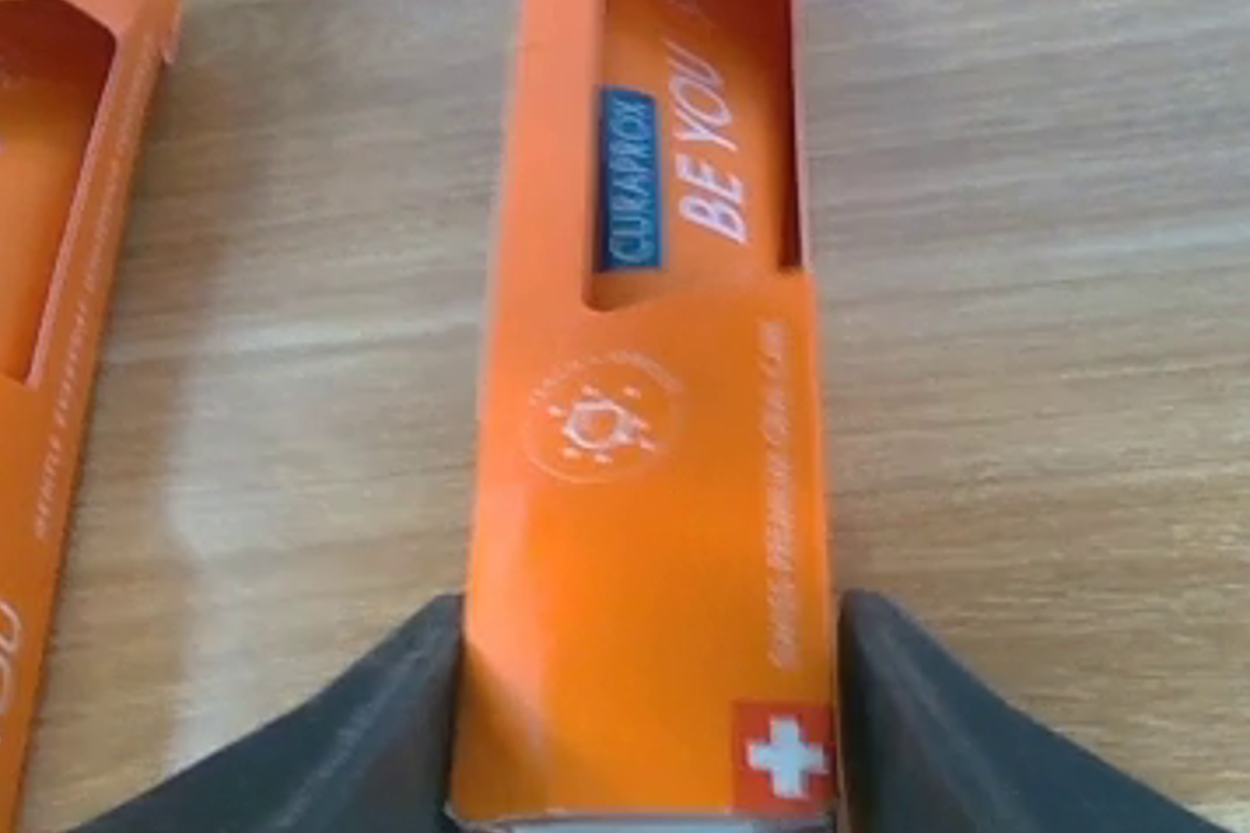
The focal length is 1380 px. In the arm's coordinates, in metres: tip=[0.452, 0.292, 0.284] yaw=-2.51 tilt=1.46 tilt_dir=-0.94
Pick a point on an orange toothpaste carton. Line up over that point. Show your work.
Orange toothpaste carton: pixel (649, 750)
Going straight down, the gripper lands at: (657, 626)
Gap right in the picture ~ 0.000 m
Gap up in the picture ~ -0.021 m
Picture right, in the arm's axes = (cos(yaw), sin(yaw)) = (cos(-2.51), sin(-2.51)) = (-0.807, -0.590)
Picture up, in the arm's axes = (-sin(yaw), cos(yaw)) = (0.590, -0.807)
Move = gap right * picture right + gap up * picture up = 0.000 * (-0.807, -0.590) + (-0.021) * (0.590, -0.807) = (-0.012, 0.017) m
New position = tip + move = (0.452, 0.292) + (-0.012, 0.017) = (0.440, 0.309) m
Length of the move = sqrt((-0.012)**2 + 0.017**2) = 0.021 m
Lined up before moving (within 0.02 m)? 0.021 >= 0.02, so no
